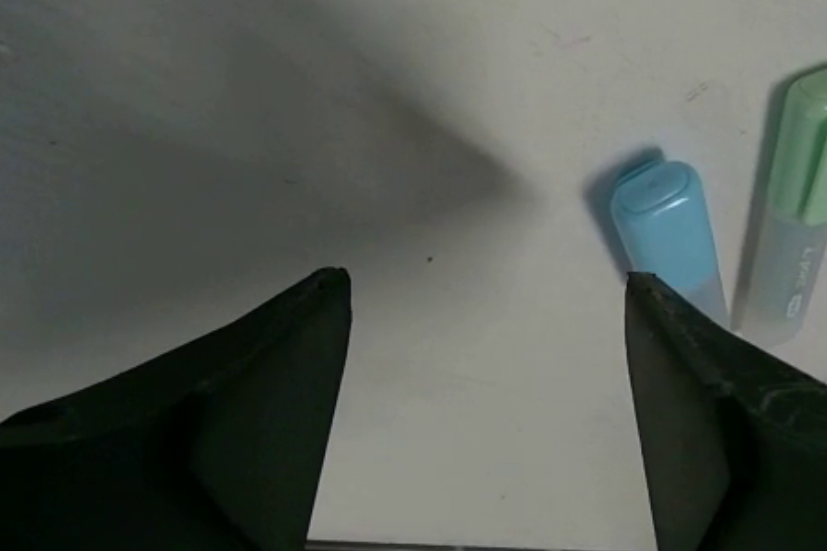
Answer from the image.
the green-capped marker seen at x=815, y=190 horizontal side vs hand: right
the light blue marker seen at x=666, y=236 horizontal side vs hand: right
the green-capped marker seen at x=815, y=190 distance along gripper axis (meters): 0.048
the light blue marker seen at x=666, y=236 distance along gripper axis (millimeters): 29
